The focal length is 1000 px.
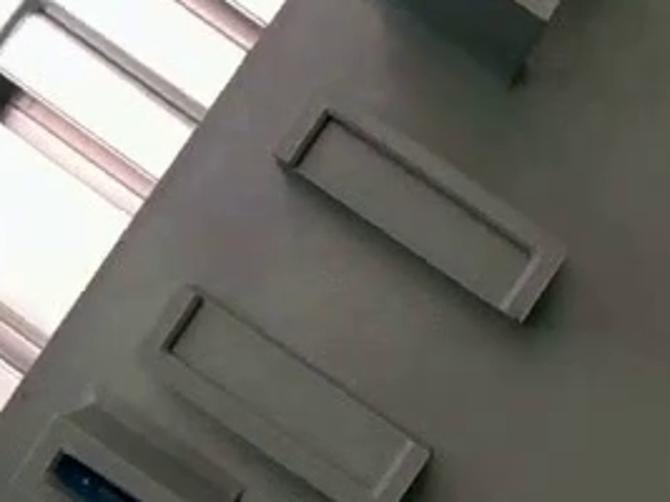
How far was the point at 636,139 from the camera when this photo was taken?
0.656 ft

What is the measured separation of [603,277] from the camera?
0.651 feet

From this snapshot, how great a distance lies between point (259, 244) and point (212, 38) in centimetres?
4.5

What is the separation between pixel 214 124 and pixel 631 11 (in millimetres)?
87

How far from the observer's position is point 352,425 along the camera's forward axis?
0.619 feet

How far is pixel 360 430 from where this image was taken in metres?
0.189

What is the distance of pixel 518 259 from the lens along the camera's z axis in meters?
0.190

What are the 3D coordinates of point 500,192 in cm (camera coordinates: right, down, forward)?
(3.3, -1.2, 20.0)

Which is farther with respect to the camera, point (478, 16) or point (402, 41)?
point (402, 41)

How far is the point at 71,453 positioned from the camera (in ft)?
0.580

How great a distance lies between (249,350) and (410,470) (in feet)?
0.125

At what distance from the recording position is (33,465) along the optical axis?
0.177m

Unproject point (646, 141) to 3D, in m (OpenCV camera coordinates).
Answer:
(0.063, -0.022, 0.200)

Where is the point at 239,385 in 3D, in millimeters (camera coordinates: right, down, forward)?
(-18, 26, 190)

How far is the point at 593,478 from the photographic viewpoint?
0.196 m

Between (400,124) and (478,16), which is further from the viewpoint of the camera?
(400,124)

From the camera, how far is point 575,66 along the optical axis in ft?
0.661

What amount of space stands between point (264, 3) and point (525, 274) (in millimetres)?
79

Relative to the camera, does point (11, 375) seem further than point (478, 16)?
Yes

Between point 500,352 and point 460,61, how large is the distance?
0.059 metres

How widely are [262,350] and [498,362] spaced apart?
0.047 m
